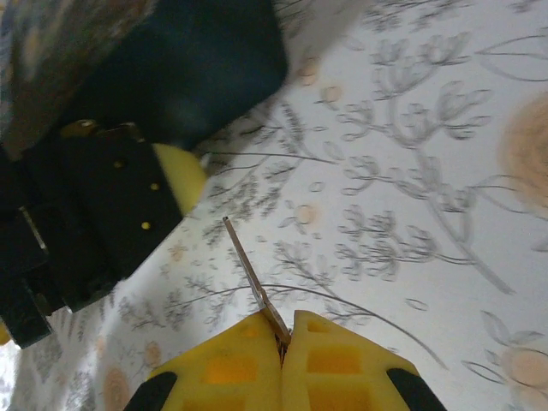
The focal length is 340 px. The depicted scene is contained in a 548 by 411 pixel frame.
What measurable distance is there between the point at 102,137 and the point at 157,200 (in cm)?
3.0

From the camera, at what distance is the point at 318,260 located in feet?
0.48

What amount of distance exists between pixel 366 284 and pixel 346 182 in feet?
0.14

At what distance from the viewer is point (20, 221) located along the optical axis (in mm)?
105

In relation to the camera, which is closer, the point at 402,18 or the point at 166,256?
the point at 402,18

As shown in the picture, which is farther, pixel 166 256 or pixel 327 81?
pixel 166 256

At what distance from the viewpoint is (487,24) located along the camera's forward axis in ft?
0.37

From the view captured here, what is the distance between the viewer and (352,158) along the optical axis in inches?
5.51

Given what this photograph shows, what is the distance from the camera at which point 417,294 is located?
4.71 inches

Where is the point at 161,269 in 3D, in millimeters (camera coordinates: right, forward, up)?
(-75, 217, -42)

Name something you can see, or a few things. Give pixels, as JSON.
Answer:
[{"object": "key", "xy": [249, 267]}]

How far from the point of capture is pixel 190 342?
19.4cm

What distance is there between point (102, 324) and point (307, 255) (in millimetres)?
200

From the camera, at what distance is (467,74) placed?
11.5 cm

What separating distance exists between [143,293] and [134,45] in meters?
0.17

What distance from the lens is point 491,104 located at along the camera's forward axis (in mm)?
110

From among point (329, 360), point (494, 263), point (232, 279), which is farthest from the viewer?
point (232, 279)

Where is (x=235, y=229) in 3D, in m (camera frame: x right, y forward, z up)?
(-0.022, 0.179, -0.013)
